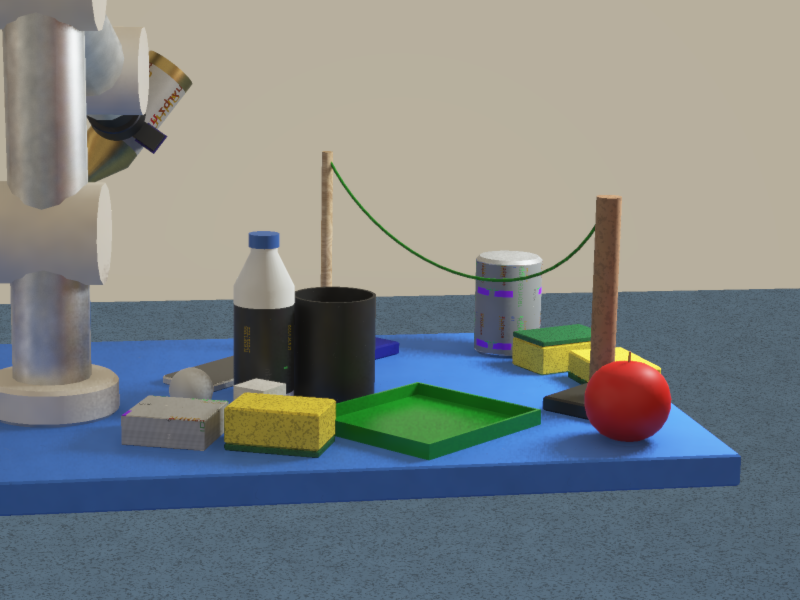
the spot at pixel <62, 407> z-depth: 167 cm
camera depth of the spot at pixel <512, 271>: 196 cm
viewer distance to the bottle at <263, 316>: 173 cm
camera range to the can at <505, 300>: 197 cm
